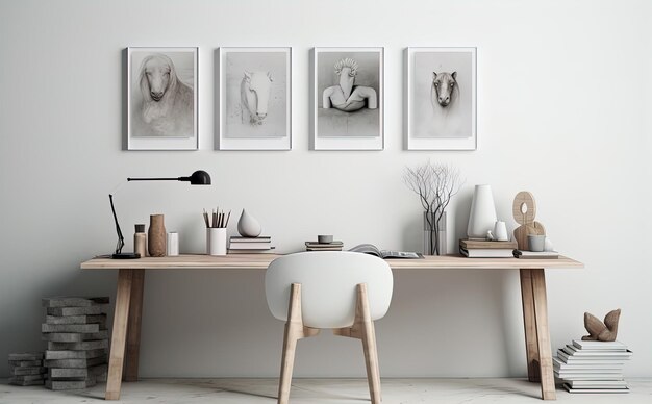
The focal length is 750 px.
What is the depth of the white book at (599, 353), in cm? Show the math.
Endpoints: (558, 350), (631, 356)
True span ≈ 36.4 cm
Span in the image = sqrt((631 - 558)^2 + (356 - 350)^2) = 73 px
Distance from the camera = focal length * true span / span in the image = 750 * 36.4 / 73 = 374.0 cm
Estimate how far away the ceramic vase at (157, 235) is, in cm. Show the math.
Endpoints: (157, 213), (157, 257)
True span ≈ 21.9 cm
Span in the image = 257 - 213 = 44 px
Distance from the camera = focal length * true span / span in the image = 750 * 21.9 / 44 = 373.3 cm
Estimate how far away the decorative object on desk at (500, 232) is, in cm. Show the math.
Endpoints: (500, 220), (500, 241)
True span ≈ 10.7 cm
Span in the image = 241 - 220 = 21 px
Distance from the camera = focal length * true span / span in the image = 750 * 10.7 / 21 = 382.1 cm
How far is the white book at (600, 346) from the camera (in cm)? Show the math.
Endpoints: (572, 344), (627, 347)
True span ≈ 27.6 cm
Span in the image = sqrt((627 - 572)^2 + (347 - 344)^2) = 55 px
Distance from the camera = focal length * true span / span in the image = 750 * 27.6 / 55 = 376.4 cm
